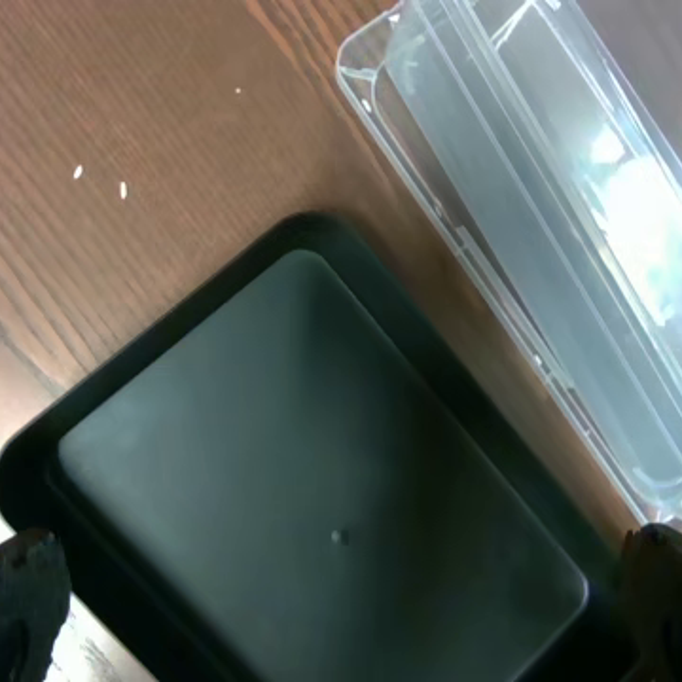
[request] What forward advance puts the fingertips level with the black tray at pixel (309, 514)? Tell me briefly.
[reply] 16.4 cm along the approach axis.
[request] Lateral offset, tool tip to the black tray at pixel (309, 514)? Tell me briefly.
[reply] About 1.5 cm left.
